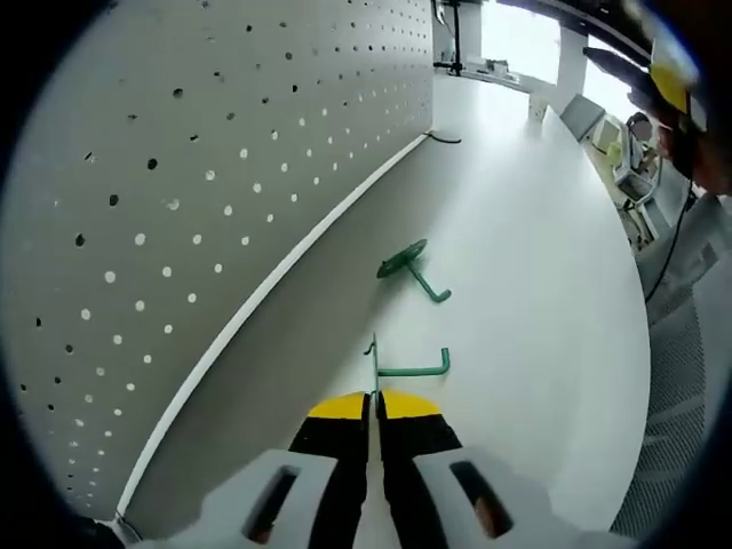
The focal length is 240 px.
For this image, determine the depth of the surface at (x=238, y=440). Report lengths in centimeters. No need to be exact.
11
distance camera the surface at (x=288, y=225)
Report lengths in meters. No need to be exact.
0.18
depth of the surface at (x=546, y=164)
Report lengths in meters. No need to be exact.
0.29
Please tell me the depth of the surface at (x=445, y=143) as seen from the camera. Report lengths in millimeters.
328
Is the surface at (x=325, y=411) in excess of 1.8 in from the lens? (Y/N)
Y.
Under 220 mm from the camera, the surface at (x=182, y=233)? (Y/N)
Y.
